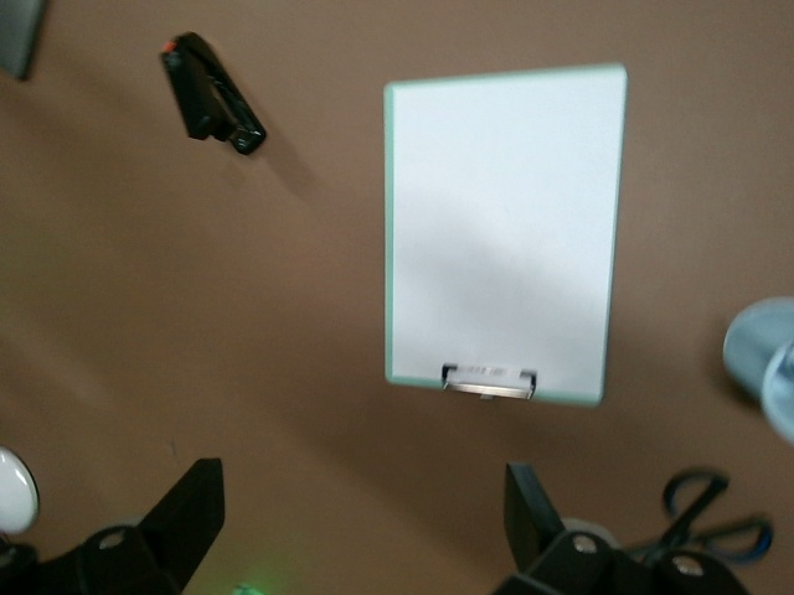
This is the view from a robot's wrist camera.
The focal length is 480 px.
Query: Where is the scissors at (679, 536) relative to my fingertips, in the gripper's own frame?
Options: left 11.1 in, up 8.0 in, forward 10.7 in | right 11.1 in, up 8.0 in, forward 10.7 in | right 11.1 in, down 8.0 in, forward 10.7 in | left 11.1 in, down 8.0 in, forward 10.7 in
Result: right 11.1 in, down 8.0 in, forward 10.7 in
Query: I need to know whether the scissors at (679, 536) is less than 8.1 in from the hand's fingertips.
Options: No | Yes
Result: No
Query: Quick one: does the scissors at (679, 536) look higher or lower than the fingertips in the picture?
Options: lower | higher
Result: lower
